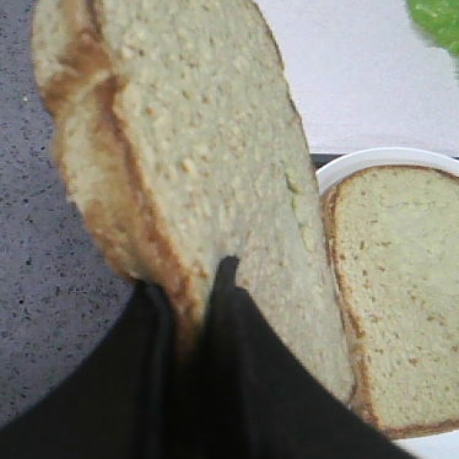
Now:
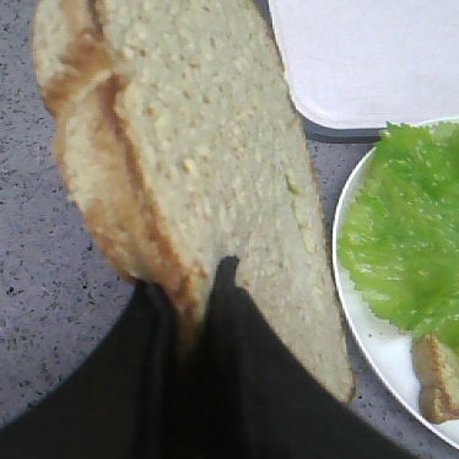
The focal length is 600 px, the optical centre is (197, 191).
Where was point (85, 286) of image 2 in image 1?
[21, 301]
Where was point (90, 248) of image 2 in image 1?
[29, 262]
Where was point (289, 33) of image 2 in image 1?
hidden
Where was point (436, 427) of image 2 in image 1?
hidden
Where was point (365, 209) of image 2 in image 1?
hidden
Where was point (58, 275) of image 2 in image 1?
out of view
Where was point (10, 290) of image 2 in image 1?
out of view
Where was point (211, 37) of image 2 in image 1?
moved
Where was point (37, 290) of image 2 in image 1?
out of view
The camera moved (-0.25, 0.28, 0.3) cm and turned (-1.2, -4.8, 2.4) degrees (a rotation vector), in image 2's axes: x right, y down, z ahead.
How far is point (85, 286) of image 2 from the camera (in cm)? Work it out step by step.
Match in image 1: (21, 301)
Lens distortion: small
With the camera's turn undone = (21, 301) rotated by (1.2, 4.8, -2.4) degrees = (79, 292)
Parallax in x = 79 - 85 = -6 px, too small to triangulate
Depth: about 28.5 cm
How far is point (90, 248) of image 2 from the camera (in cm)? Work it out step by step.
Match in image 1: (29, 262)
Lens distortion: small
With the camera's turn undone = (29, 262) rotated by (1.2, 4.8, -2.4) degrees = (85, 254)
Parallax in y = 254 - 248 = 6 px, too small to triangulate
Depth: about 29.5 cm
